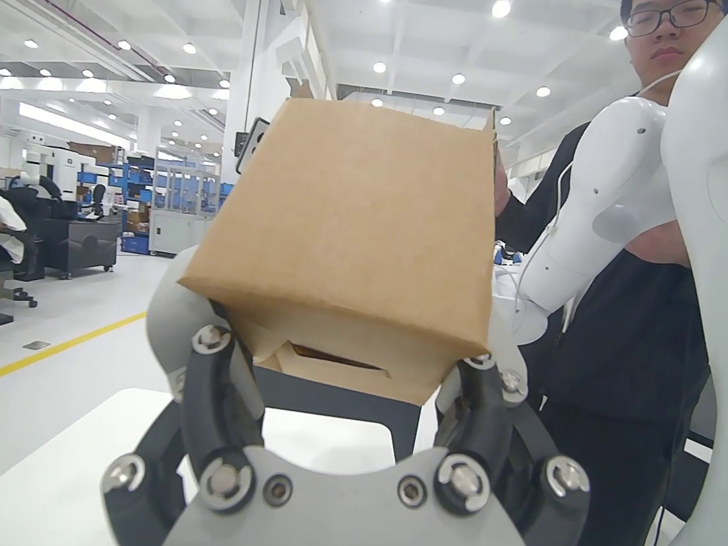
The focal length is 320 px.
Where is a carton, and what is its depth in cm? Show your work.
Location: (346, 257)
Edges: (208, 231), (492, 266)
Size in pixels = sqrt((492 - 208)^2 + (266 - 231)^2) = 286 px
Actual size: about 8.7 cm
Distance = focal length * actual size / size in pixels = 320 * 8.7 / 286 = 9.7 cm
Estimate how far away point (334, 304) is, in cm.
8.6
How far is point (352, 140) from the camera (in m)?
0.114
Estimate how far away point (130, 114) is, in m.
5.969
